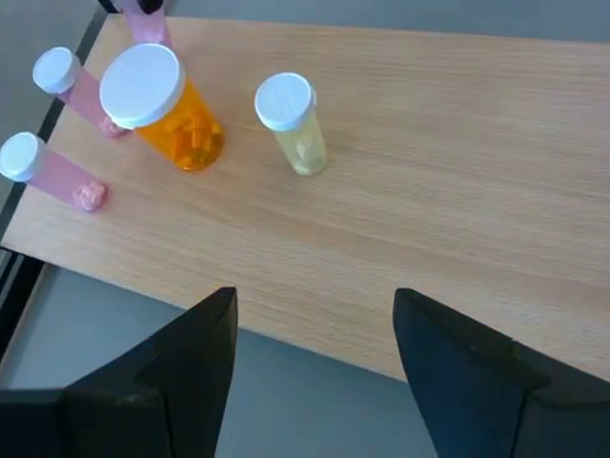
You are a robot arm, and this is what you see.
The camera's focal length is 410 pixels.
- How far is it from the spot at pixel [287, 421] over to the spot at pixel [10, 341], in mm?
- 225 mm
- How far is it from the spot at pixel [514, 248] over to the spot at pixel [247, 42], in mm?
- 207 mm
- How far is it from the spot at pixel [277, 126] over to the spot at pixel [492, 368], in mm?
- 140 mm
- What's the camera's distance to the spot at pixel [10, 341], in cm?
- 30.0 cm
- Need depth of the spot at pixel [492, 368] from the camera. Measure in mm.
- 66 mm
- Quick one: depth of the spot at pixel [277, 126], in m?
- 0.181 m
